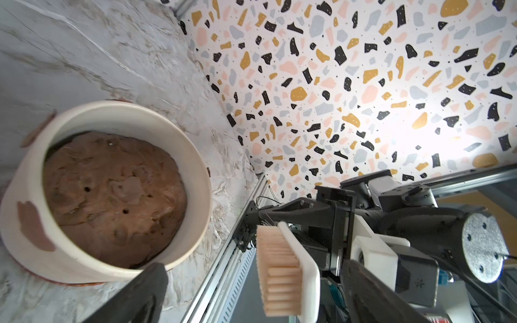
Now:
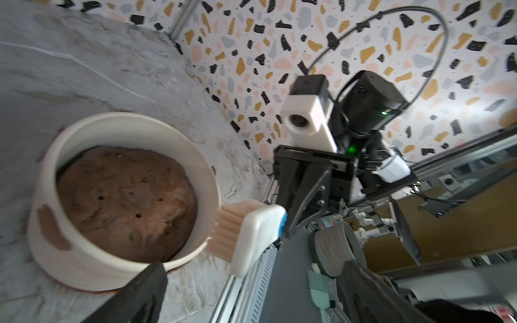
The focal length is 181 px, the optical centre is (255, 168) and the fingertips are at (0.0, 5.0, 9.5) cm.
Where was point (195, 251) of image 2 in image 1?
[185, 255]
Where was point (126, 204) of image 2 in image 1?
[114, 198]
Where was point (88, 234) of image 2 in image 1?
[71, 229]
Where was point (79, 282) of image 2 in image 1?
[54, 275]
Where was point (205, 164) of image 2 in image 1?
[201, 164]
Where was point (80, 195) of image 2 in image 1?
[65, 185]
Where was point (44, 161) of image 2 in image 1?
[31, 151]
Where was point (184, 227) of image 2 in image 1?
[171, 225]
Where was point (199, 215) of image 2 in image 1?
[187, 214]
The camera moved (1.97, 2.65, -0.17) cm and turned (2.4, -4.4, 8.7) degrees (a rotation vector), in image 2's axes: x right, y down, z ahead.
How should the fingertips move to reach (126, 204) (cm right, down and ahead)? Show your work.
In image 1: (114, 198)
Lens distortion: small
Corrected for the turn = (114, 198) rotated by (-2.4, 4.4, -8.7) degrees = (140, 223)
Parallax in y = 223 − 204 = 19 px
Pixels from centre = 223 − 168 = 55 px
Depth = (focal length × move down − pixels from centre × move ahead) ÷ parallax = (181 × 2.65 − 55 × (-0.17)) ÷ 19 = (479.65 − (-9.35)) ÷ 19 = 489 ÷ 19 = 25.7 cm
Right of the camera ≈ -18.3 cm
Down from the camera ≈ 4.8 cm
Offset = (right, down, depth) − fingertips = (-18.3, 4.8, 25.7) − (0.0, 5.0, 9.5) = (-18.3, -0.2, 16.2) cm
Between the fingers? no
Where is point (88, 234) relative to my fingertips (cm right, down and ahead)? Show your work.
In image 1: (71, 229)
Lens distortion: small
Corrected for the turn = (71, 229) rotated by (-2.4, 4.4, -8.7) degrees = (105, 258)
Parallax in y = 258 − 234 = 24 px
Pixels from centre = 258 − 168 = 90 px
Depth = (focal length × move down − pixels from centre × move ahead) ÷ parallax = (181 × 2.65 − 90 × (-0.17)) ÷ 24 = (479.65 − (-15.3)) ÷ 24 = 494.95 ÷ 24 = 20.6 cm
Right of the camera ≈ -19.1 cm
Down from the camera ≈ 7.0 cm
Offset = (right, down, depth) − fingertips = (-19.1, 7.0, 20.6) − (0.0, 5.0, 9.5) = (-19.1, 2.0, 11.1) cm
Between the fingers? no
